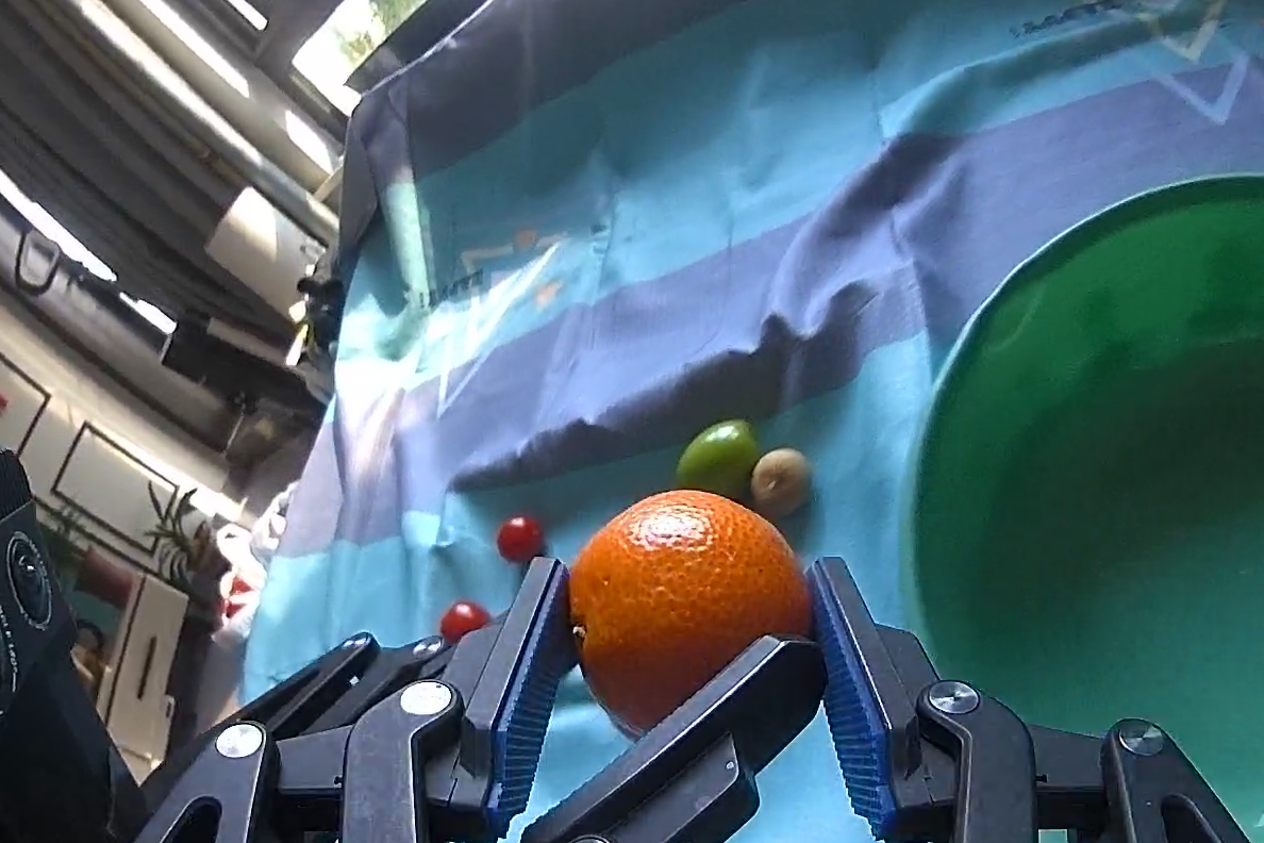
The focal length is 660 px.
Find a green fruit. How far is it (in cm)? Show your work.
Position in the image: (718, 461)
Edges: (686, 448), (756, 463)
Size in the image = √((756 − 686)² + (463 − 448)²) = 72 px
Physical size ≈ 3.2 cm
Depth = focal length × physical size / size in the image = 660 × 3.2 / 72 = 29.3 cm
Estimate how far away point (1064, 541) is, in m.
0.190
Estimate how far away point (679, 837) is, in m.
0.070
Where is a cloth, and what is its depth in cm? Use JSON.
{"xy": [735, 158], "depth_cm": 46.3}
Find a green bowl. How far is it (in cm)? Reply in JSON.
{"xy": [1226, 484], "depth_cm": 16.6}
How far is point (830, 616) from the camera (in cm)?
9.9
